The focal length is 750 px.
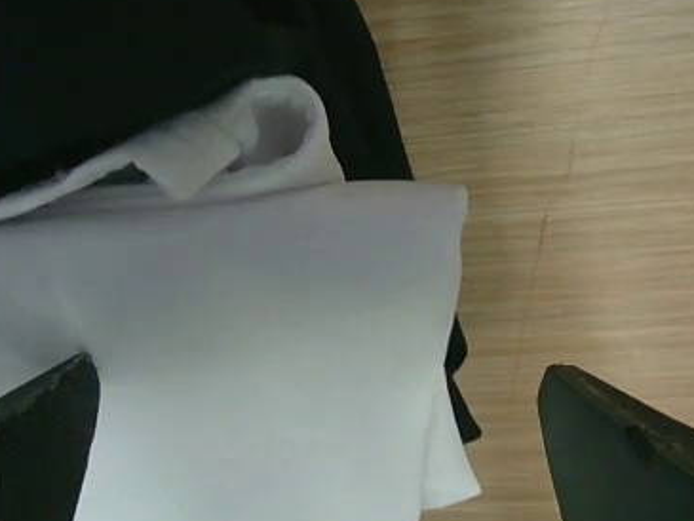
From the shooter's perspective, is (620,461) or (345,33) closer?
(620,461)

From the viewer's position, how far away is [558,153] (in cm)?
21.0

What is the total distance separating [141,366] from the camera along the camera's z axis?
15.0 cm

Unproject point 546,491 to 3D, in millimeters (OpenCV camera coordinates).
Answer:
(87, 101, 322)

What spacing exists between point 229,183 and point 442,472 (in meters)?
0.11

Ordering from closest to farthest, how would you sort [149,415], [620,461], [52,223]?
[620,461] < [52,223] < [149,415]

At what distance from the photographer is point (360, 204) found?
0.461 feet

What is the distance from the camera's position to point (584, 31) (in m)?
0.19

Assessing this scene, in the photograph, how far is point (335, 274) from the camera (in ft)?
0.47

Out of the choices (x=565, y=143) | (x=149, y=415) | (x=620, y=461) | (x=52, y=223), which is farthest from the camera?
(x=565, y=143)

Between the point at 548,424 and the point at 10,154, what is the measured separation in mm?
112

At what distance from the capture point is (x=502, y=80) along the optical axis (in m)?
0.20

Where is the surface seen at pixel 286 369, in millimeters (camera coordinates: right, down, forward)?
(-13, 23, 155)

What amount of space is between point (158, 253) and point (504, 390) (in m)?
0.18

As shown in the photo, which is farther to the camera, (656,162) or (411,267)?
(656,162)

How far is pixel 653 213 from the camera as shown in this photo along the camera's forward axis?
22.1 cm

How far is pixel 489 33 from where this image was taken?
0.620ft

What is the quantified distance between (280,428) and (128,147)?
0.07 m

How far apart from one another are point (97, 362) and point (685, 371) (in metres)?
0.21

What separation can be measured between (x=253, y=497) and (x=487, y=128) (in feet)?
0.38

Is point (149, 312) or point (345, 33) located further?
point (345, 33)

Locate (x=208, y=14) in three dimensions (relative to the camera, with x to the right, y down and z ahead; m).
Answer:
(-0.023, -0.041, 0.124)

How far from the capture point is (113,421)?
0.16m
